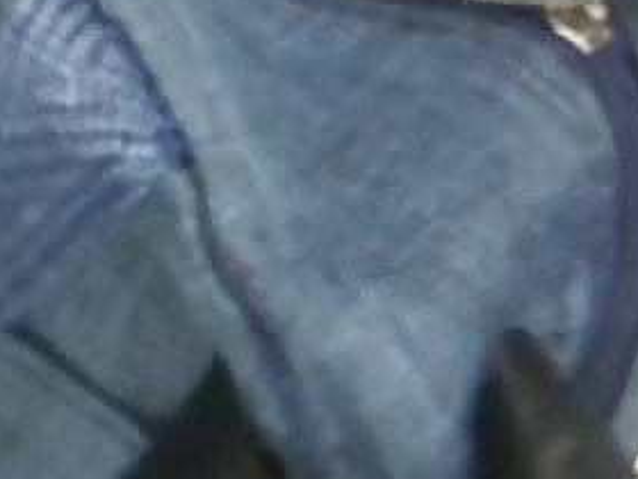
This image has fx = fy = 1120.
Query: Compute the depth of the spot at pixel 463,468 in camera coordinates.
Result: Somewhere near 10.0 centimetres.
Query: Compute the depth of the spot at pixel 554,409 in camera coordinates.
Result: Somewhere near 10.1 centimetres.
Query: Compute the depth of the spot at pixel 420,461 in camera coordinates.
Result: Somewhere near 9.6 centimetres.
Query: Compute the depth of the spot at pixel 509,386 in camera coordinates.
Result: Somewhere near 10.6 centimetres.
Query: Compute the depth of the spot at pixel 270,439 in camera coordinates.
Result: Somewhere near 10.3 centimetres.
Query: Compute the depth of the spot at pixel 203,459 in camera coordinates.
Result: Somewhere near 9.3 centimetres.
